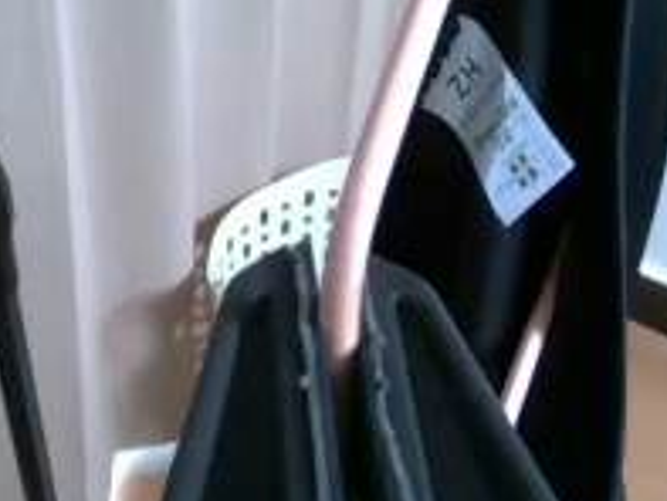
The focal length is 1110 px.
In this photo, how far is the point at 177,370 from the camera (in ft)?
4.258

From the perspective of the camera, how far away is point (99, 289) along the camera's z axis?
1.045m

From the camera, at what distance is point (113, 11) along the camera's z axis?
0.871 m

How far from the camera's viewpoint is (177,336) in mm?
1260
